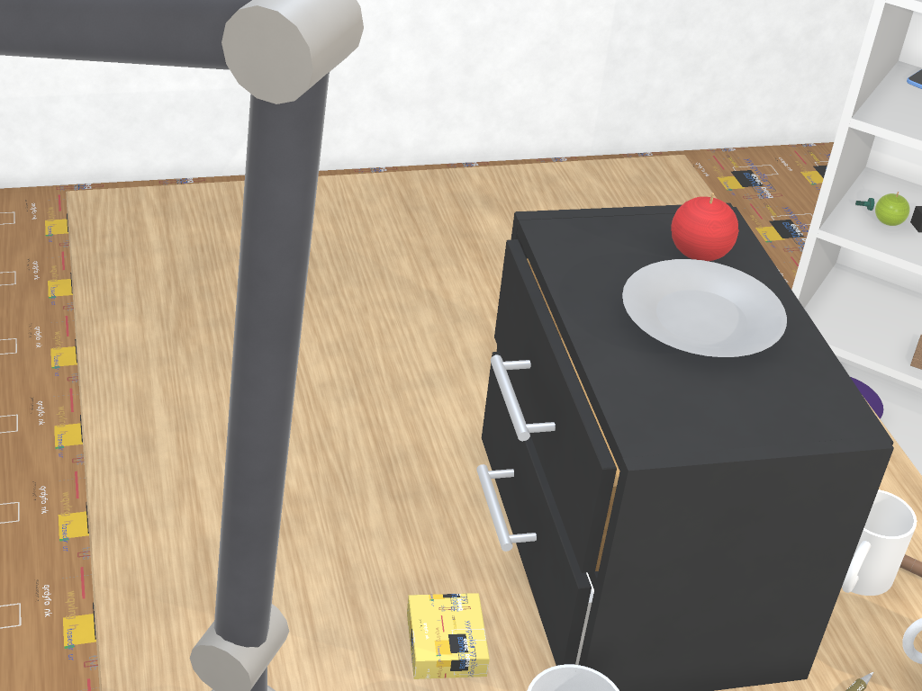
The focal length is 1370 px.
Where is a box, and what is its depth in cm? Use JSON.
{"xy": [447, 636], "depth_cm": 126.4}
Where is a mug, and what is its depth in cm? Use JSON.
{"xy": [881, 551], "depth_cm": 134.7}
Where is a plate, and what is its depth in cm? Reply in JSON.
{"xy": [704, 308], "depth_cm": 124.1}
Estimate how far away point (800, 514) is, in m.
1.142
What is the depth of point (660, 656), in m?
1.224
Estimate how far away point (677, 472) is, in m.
1.079
